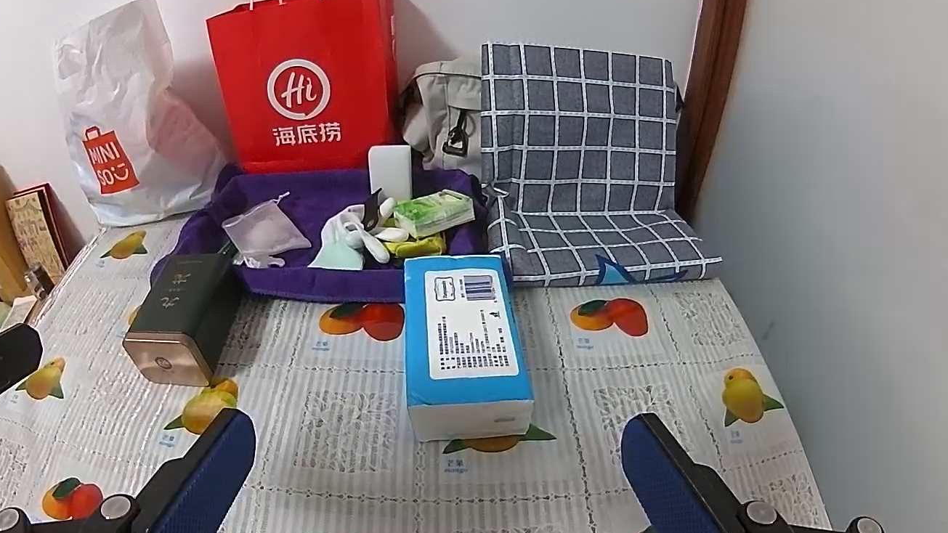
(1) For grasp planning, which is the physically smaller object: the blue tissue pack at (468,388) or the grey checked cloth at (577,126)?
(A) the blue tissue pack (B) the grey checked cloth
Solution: (A) the blue tissue pack
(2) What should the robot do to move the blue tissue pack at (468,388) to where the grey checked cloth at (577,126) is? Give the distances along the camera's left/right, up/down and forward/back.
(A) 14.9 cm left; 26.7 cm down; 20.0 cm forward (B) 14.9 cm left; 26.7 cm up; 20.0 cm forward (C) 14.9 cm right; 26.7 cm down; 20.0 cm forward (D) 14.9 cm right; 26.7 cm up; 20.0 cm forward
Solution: (D) 14.9 cm right; 26.7 cm up; 20.0 cm forward
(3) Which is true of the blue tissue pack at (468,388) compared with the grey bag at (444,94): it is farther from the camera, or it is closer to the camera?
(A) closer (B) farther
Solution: (A) closer
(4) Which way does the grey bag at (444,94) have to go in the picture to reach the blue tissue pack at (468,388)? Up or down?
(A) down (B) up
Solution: (A) down
